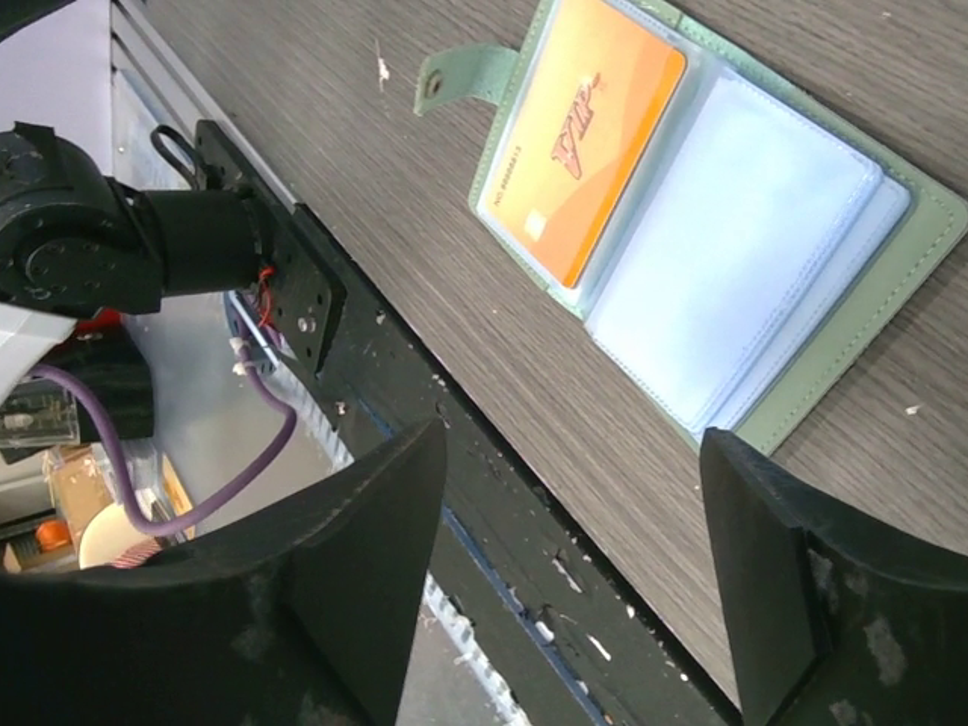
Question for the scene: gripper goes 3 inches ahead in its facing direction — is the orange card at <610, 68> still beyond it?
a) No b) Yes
b)

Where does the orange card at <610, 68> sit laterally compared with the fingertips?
Right 0.5 inches.

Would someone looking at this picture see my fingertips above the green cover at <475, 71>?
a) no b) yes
a)

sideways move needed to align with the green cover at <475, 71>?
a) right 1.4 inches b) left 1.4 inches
b)

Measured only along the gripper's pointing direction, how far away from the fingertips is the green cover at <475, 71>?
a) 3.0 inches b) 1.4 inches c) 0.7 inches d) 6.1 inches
d)

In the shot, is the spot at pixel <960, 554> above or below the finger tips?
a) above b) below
b)

